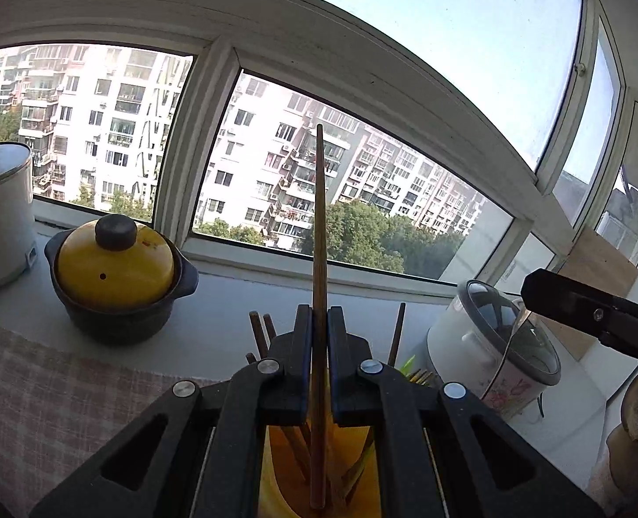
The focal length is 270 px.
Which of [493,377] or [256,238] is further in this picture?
[256,238]

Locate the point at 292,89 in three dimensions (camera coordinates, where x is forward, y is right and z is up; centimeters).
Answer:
(34.2, -3.9, 24.9)

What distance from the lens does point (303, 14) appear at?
23.0 centimetres

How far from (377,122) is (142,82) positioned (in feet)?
1.229

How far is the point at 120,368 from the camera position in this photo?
213 mm

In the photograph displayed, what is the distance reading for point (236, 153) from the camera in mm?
382

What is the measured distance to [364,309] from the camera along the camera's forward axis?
52.6cm

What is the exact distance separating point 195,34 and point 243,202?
0.282 m

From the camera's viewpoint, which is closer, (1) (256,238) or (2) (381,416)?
(2) (381,416)

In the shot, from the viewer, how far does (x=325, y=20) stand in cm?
24.1

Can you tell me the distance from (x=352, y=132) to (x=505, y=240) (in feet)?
2.087

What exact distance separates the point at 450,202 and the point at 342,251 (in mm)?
286

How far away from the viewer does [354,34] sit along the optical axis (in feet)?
0.850

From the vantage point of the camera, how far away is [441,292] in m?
0.713

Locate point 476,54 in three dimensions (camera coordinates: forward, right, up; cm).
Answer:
(37.0, 33.1, 42.0)

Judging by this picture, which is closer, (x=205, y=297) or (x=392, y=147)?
(x=205, y=297)

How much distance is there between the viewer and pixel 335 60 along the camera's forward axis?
0.917 ft
